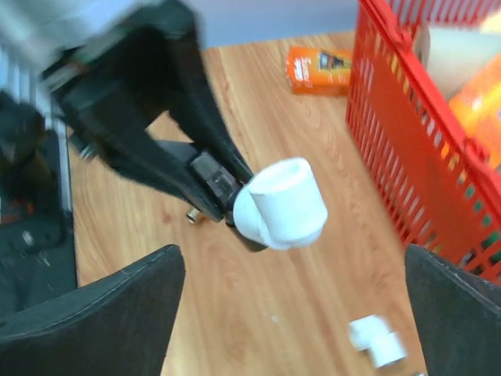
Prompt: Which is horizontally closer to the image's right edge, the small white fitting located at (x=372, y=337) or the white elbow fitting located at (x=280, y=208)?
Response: the small white fitting

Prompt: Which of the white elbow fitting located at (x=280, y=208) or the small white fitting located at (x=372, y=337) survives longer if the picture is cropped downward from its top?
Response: the small white fitting

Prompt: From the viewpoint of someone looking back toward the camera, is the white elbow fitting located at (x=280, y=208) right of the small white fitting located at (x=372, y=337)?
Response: yes

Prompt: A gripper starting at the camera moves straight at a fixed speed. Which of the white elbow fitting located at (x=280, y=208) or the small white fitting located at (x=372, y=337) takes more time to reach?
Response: the small white fitting

